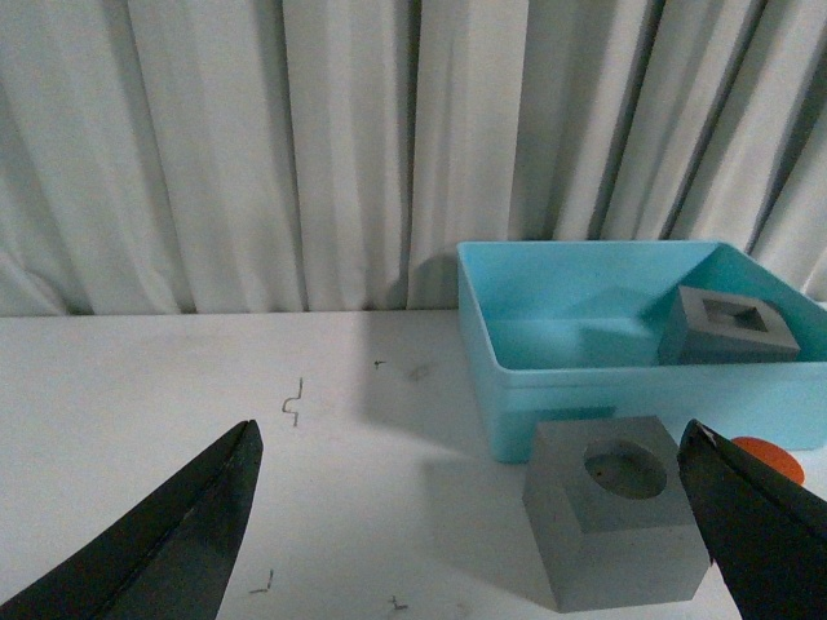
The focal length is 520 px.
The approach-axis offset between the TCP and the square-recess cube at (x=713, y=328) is 31.9 cm.
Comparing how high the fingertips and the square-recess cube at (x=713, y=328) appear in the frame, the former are lower.
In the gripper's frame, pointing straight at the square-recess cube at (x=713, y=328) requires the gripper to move down.
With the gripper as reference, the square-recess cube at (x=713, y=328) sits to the right.
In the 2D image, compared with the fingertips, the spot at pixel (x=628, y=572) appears lower.
